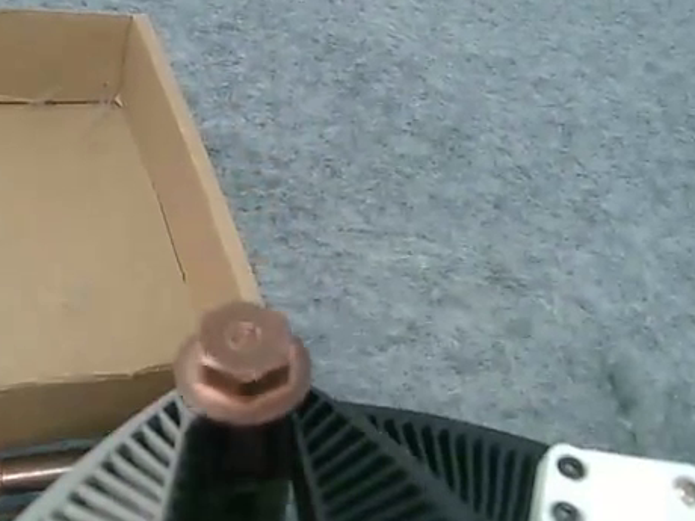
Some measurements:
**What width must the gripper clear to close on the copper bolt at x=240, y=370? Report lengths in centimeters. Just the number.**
2

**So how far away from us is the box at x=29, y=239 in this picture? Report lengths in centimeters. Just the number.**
24

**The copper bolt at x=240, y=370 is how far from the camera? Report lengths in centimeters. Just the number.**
11

